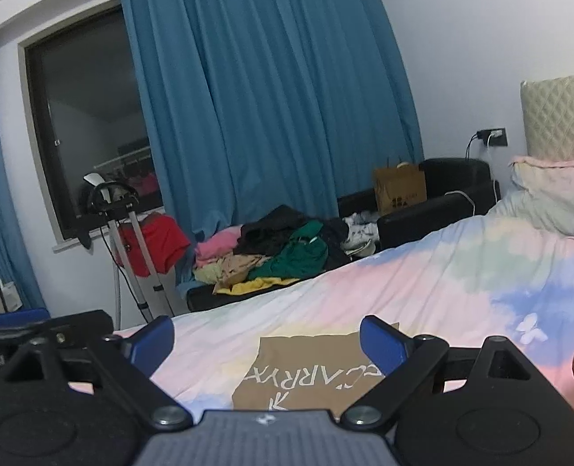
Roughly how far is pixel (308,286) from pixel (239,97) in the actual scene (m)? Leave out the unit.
1.25
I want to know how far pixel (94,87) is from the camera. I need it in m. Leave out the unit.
1.66
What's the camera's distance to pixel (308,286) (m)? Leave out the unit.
0.82
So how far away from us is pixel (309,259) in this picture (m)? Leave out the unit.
1.36
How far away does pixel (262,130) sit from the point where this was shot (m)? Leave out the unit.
1.72
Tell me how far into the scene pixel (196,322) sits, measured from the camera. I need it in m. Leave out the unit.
0.77
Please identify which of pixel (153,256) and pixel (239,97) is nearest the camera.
pixel (153,256)
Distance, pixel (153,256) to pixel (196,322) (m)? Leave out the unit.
0.79
